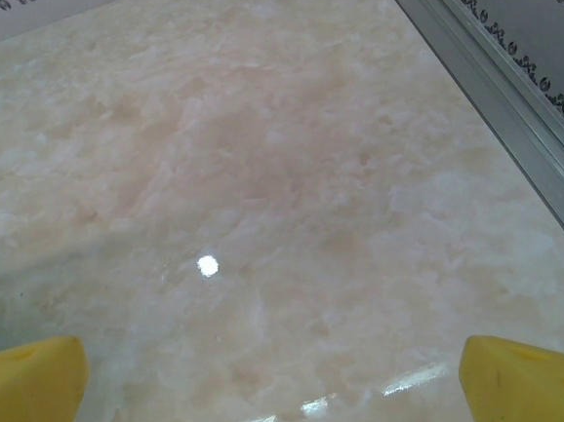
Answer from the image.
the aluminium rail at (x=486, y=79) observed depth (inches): 15.7
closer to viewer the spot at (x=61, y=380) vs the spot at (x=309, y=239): spot at (x=61, y=380)
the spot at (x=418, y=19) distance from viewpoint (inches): 17.0
